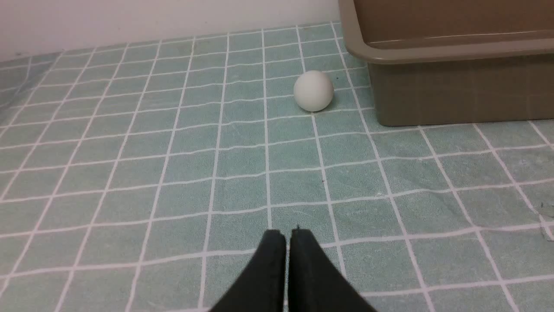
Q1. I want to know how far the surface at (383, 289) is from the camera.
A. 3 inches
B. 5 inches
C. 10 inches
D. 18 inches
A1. C

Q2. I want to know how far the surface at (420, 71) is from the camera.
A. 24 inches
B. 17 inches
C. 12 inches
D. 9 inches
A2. C

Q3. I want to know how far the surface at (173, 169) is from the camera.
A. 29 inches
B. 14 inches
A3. B

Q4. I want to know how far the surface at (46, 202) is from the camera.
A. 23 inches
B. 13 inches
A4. B

